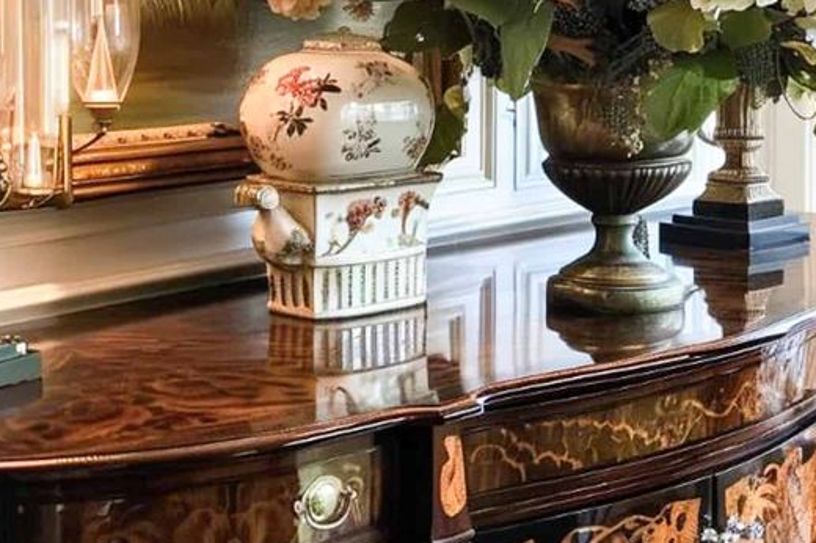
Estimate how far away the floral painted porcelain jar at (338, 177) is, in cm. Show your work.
Edge pixels: (340, 34), (338, 319)
Real span ≈ 31.5 cm
Span in the image = √((340 - 338)² + (319 - 34)²) = 285 px
Focal length ≈ 1480 px
Distance = focal length × real span / span in the image = 1480 × 31.5 / 285 = 163.6 cm
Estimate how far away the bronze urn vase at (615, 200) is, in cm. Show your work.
Edge pixels: (615, 82), (615, 316)
Real span ≈ 27.9 cm
Span in the image = 316 - 82 = 234 px
Distance = focal length × real span / span in the image = 1480 × 27.9 / 234 = 176.5 cm
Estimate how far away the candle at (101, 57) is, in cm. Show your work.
Edge pixels: (96, 18), (112, 108)
Real span ≈ 10.4 cm
Span in the image = √((112 - 96)² + (108 - 18)²) = 91 px
Distance = focal length × real span / span in the image = 1480 × 10.4 / 91 = 169.1 cm
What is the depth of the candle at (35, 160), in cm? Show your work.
Edge pixels: (34, 132), (34, 194)
Real span ≈ 6.5 cm
Span in the image = 194 - 132 = 62 px
Distance = focal length × real span / span in the image = 1480 × 6.5 / 62 = 155.2 cm
